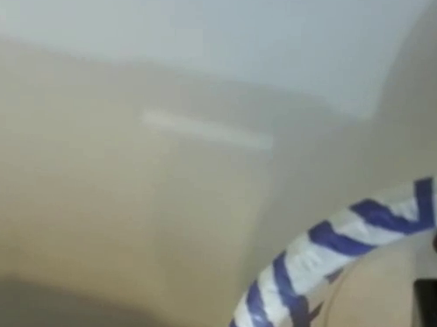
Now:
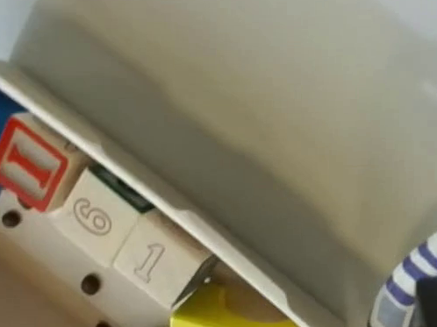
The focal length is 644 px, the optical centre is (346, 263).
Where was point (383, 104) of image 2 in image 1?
[122, 164]
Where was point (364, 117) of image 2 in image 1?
[110, 186]
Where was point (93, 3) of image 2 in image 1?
out of view
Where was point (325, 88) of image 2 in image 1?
[47, 174]
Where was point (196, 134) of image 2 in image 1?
out of view
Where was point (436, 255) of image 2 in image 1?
out of view
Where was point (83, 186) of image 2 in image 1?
out of view
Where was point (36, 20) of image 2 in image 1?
out of view
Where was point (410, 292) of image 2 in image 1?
out of view
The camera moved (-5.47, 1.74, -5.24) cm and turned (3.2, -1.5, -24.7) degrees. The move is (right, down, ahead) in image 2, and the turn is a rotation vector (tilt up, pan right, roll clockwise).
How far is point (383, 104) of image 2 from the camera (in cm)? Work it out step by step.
Match in image 1: (122, 164)
Lens distortion: small
Without the rotation = (122, 164) rotated by (-3.2, 1.5, 24.7) degrees = (195, 121)
Parallax in x = 195 - 383 = -188 px
Pixels from centre = 195 - 346 = -151 px
Depth = (focal length · move right - pixels from centre · move ahead) / parallax = (644 · (-5.47) - (-151) · (-5.24)) / (-188) = (-3522.68 - 791.24) / (-188) = -4313.92 / (-188) = 22.9 cm
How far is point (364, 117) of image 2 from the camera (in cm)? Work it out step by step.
Match in image 1: (110, 186)
Lens distortion: small
Without the rotation = (110, 186) rotated by (-3.2, 1.5, 24.7) degrees = (176, 135)
Parallax in x = 176 - 364 = -188 px
Pixels from centre = 176 - 346 = -170 px
Depth = (focal length · move right - pixels from centre · move ahead) / parallax = (644 · (-5.47) - (-170) · (-5.24)) / (-188) = (-3522.68 - 890.8) / (-188) = -4413.48 / (-188) = 23.5 cm
